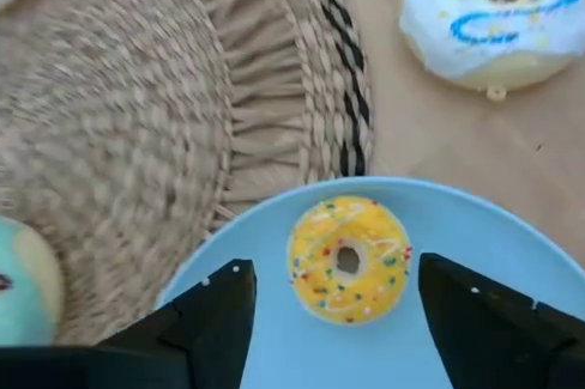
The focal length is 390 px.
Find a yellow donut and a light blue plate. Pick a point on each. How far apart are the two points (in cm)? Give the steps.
Yellow donut: at (349, 231), depth ≈ 14.1 cm
Light blue plate: at (327, 369), depth ≈ 14.9 cm
Offset across the image ≈ 5.4 cm
Depth offset = 14.9 - 14.1 = 0.8 cm
Total distance = √(offset across the image² + depth offset²) = √(5.4² + 0.8²) = 5.5 cm
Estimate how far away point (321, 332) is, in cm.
15.3
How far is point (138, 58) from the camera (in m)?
0.200
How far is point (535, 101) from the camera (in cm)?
16.3
